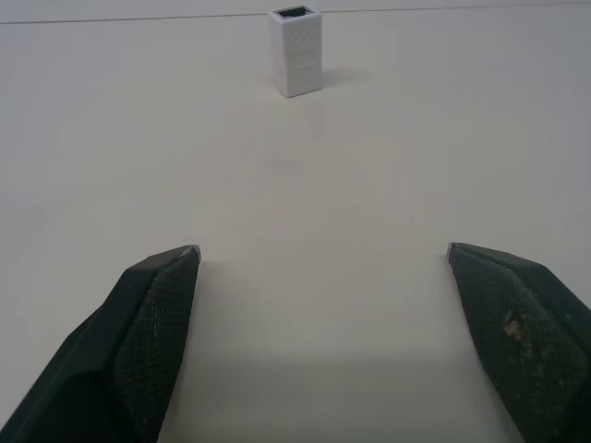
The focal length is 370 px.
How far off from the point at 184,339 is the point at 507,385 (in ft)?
0.229

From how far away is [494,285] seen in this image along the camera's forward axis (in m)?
0.077

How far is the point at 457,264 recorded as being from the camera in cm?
9.2

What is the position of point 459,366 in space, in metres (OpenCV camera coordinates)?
(0.040, 0.035, 0.089)

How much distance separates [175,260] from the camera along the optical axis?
0.277ft

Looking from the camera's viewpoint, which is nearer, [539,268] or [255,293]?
[539,268]

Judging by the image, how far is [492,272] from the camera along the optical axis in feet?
0.253

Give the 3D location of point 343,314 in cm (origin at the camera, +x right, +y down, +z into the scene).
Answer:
(1.3, 2.4, 9.7)

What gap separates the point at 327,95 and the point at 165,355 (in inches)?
5.64

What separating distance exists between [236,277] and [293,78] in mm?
109

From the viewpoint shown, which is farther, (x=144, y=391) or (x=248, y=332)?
(x=248, y=332)

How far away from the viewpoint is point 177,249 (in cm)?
9.2

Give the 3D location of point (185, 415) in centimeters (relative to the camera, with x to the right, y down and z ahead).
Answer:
(-2.5, 4.5, 8.3)

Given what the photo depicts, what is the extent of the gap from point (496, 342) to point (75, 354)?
7.9 cm

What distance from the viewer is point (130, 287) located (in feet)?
0.226

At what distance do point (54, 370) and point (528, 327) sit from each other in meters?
0.081

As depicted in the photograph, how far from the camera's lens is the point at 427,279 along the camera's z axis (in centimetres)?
10.3

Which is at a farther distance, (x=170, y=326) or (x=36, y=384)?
(x=170, y=326)

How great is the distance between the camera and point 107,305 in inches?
2.54

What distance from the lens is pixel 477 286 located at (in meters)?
0.084

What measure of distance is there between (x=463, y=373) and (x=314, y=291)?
1.65 inches
